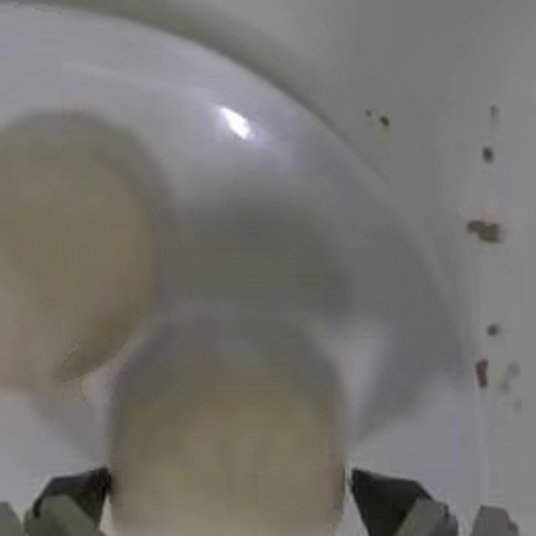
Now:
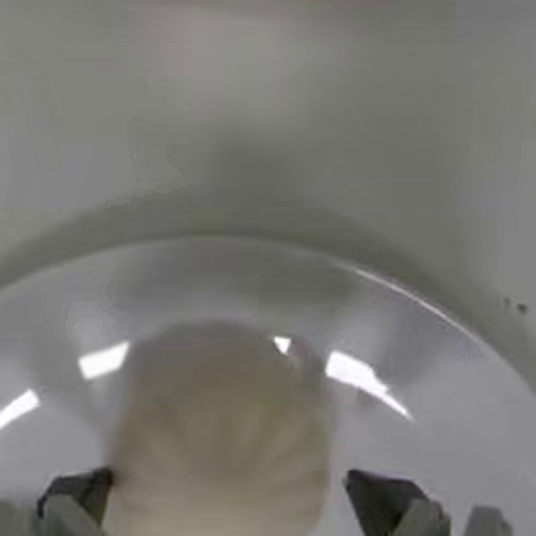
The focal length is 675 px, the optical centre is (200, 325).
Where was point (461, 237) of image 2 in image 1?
[318, 41]
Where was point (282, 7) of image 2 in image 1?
out of view
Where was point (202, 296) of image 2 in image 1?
[17, 76]
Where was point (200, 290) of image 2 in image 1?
[14, 69]
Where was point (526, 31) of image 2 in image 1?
out of view
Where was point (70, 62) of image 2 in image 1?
out of view
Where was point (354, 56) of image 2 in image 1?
out of view
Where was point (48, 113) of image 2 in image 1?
out of view
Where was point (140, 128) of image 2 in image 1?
out of view
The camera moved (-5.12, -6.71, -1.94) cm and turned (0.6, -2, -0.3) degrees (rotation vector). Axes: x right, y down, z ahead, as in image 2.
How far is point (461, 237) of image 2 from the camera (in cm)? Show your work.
Same point in image 1: (318, 41)
Lens distortion: small
With the camera's turn undone = (318, 41) rotated by (-0.6, 2, 0.3) degrees = (343, 48)
Disparity in y = 48 - 237 = -189 px
Pixels from centre = 48 - 325 = -277 px
Depth = (focal length × move down - pixels from centre × move ahead) / disparity = (675 × (-6.71) - (-277) × (-1.94)) / (-189) = (-4529.25 - 537.38) / (-189) = -5066.63 / (-189) = 26.8 cm
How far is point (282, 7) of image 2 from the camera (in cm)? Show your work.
Same point in image 1: out of view, so can't triangulate
Estimated depth ≈ 25.7 cm
